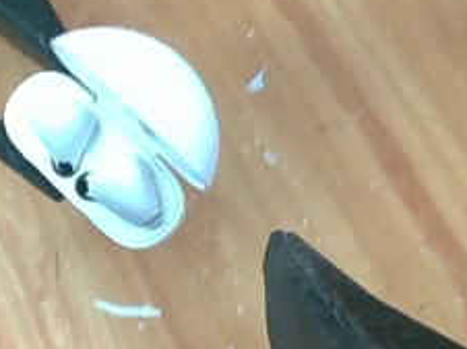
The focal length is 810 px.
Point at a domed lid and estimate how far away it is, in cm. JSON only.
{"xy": [125, 69], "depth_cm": 16.9}
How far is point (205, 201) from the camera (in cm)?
41.6
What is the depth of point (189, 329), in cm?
40.0
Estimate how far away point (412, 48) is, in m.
0.428
